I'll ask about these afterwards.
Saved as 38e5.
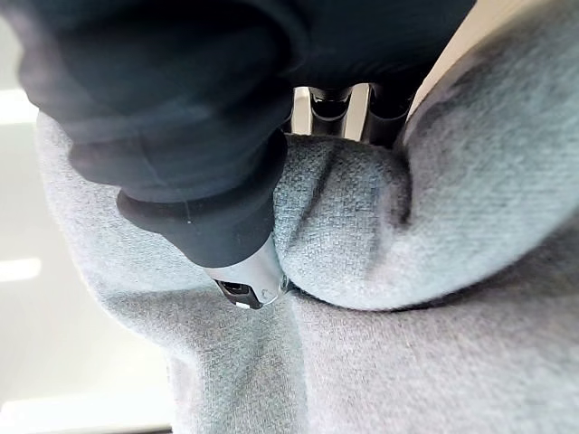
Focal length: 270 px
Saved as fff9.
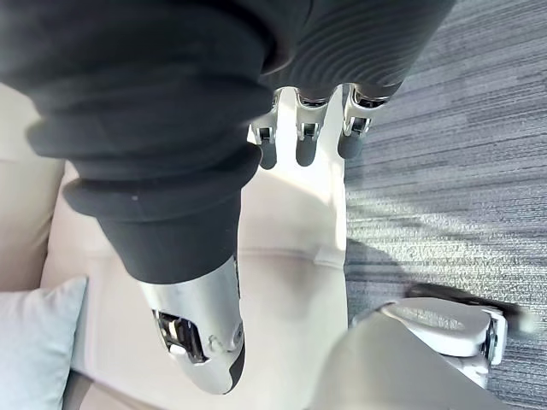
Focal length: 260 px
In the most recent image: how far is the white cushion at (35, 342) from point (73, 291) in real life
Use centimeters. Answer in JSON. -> {"result_cm": 9.2}
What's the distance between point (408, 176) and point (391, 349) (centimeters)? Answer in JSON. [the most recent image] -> {"result_cm": 49.7}
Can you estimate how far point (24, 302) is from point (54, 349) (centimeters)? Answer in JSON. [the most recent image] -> {"result_cm": 12.1}
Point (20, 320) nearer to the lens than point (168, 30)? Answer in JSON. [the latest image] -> {"result": false}
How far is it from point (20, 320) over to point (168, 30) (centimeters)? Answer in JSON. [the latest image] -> {"result_cm": 60.0}
